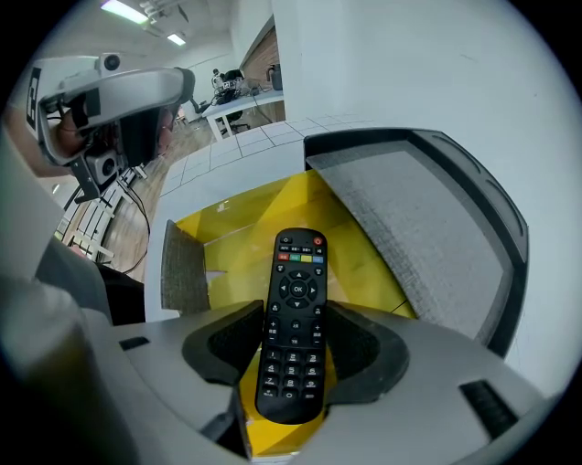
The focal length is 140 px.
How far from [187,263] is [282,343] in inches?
4.14

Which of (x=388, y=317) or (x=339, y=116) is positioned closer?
(x=388, y=317)

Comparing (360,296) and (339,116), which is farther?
(339,116)

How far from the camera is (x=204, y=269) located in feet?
0.43

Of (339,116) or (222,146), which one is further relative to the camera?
(339,116)

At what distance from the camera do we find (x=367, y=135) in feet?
0.37

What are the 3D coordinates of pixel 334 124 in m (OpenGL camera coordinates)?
(0.112, 0.281, -0.296)

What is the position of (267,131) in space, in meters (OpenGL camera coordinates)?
(-0.059, 0.254, -0.298)

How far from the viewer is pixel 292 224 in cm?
15.0

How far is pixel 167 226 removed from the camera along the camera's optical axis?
0.327 ft

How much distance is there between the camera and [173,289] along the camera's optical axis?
0.08 metres

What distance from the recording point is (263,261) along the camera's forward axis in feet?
0.44

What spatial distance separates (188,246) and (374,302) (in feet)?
0.60

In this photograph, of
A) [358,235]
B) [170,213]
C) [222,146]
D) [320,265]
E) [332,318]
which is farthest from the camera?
[222,146]

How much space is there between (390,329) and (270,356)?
7.9 centimetres

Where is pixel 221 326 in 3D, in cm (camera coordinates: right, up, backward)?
(-3.4, -4.6, -5.6)

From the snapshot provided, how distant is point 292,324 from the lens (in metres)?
0.09

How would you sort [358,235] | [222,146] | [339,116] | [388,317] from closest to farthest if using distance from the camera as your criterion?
[388,317], [358,235], [222,146], [339,116]

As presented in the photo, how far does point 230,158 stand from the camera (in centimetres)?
24.7

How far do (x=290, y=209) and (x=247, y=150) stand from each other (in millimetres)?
195

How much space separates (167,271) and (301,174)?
140 millimetres

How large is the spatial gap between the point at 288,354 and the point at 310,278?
0.06m

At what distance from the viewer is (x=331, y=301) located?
0.10 meters
